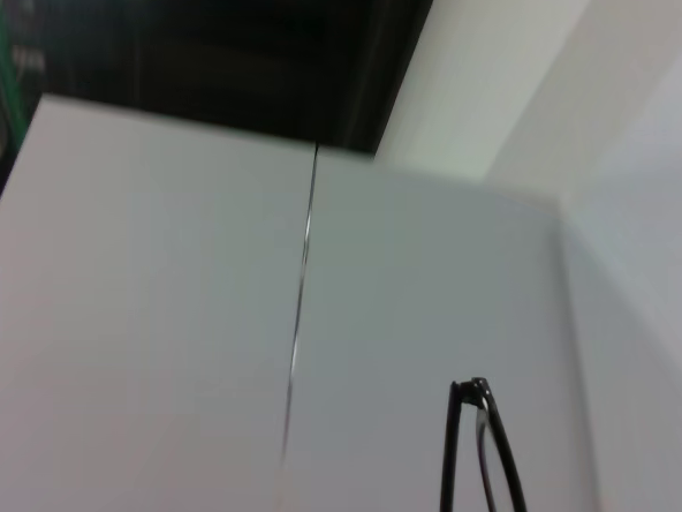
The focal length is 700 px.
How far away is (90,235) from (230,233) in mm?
188

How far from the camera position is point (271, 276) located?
0.98 metres

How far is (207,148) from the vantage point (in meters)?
1.11

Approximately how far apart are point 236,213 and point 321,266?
151mm

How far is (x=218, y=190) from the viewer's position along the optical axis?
1.06m

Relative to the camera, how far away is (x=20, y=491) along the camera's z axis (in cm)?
76.4

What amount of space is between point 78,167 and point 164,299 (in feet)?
0.85

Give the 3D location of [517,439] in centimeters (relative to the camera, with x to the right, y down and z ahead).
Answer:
(23.0, 23.9, 90.9)

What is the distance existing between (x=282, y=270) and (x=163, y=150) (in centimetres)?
28.2

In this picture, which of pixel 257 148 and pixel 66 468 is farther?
pixel 257 148

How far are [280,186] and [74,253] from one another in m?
0.32

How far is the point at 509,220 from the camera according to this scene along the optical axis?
3.833 feet

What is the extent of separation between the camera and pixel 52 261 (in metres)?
0.93

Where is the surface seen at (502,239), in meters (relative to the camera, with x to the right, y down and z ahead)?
(0.265, -0.027, 1.137)

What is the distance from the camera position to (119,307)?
2.964 feet

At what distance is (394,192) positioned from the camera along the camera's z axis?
1147 mm

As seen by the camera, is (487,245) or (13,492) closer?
(13,492)

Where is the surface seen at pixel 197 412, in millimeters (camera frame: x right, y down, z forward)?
(-171, 187, 844)

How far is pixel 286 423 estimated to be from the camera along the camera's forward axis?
852 mm

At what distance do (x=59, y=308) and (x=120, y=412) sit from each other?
16.2cm
